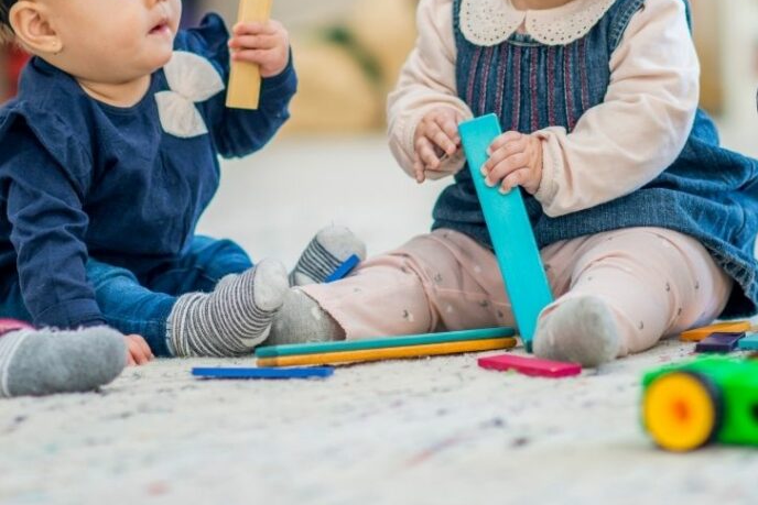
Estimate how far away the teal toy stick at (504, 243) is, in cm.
185.9
